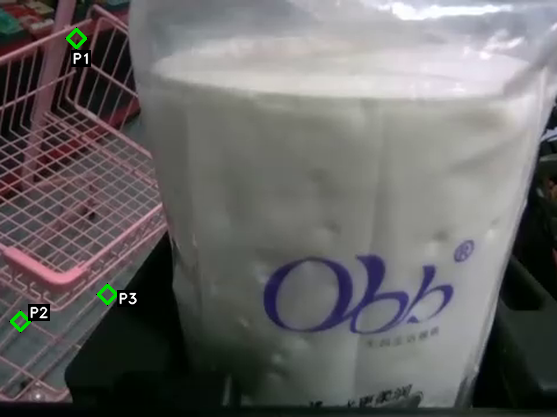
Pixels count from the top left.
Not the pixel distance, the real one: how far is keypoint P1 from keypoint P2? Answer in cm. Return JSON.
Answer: {"result_cm": 70.8}
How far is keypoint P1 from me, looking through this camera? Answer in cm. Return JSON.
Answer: {"result_cm": 71.4}
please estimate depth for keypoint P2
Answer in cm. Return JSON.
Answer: {"result_cm": 97.4}
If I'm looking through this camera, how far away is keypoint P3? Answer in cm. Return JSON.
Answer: {"result_cm": 112.3}
